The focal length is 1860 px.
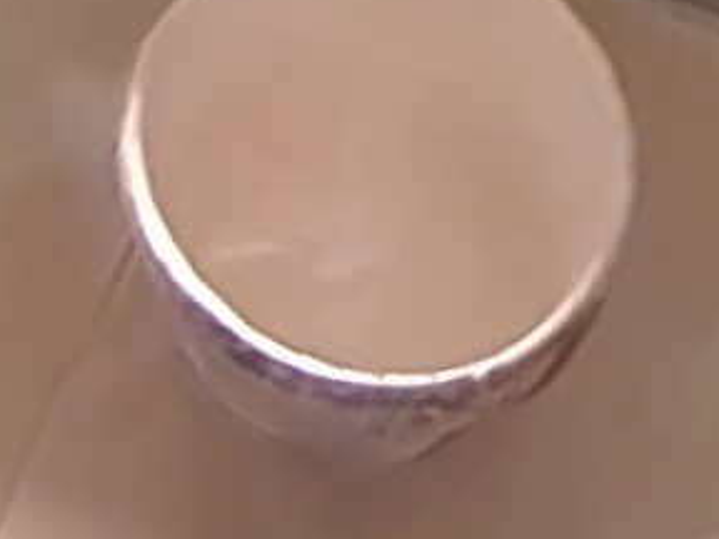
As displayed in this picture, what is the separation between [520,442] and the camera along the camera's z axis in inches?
31.09

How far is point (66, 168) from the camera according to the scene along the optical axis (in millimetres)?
808

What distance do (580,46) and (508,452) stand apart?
0.205 metres

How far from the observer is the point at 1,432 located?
0.796 meters

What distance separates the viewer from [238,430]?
31.14 inches

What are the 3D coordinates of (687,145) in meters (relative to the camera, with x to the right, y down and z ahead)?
(0.143, -0.054, 0.806)

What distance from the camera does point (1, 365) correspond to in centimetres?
80.0

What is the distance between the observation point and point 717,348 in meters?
0.800

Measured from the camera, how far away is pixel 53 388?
799 millimetres

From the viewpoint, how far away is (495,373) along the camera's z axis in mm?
625

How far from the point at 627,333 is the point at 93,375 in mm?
229

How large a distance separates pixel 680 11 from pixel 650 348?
155mm

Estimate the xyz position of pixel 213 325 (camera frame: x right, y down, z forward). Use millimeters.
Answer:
(-49, 19, 630)

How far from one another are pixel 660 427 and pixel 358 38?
0.717ft

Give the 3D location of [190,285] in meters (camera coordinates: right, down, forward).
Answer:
(-0.057, 0.005, 0.629)

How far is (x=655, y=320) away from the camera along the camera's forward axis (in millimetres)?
798
